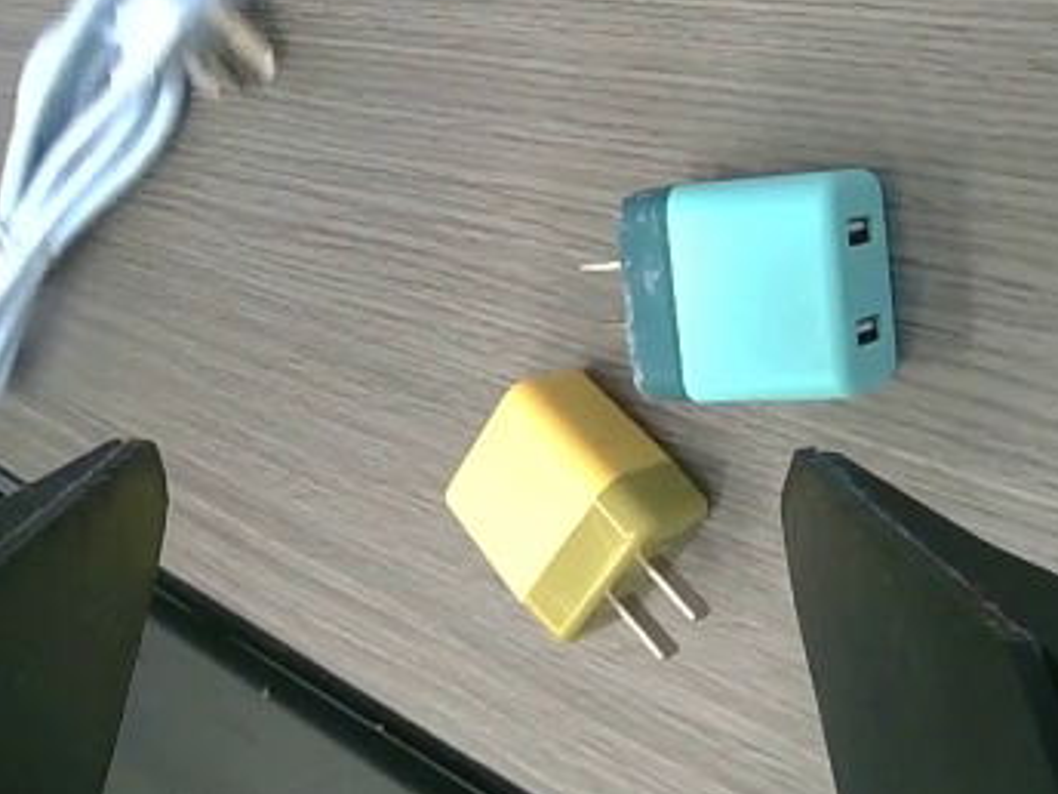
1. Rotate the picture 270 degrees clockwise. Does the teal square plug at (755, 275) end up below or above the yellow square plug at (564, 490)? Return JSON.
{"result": "above"}
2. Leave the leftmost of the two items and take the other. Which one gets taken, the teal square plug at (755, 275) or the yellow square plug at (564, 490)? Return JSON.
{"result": "the teal square plug"}
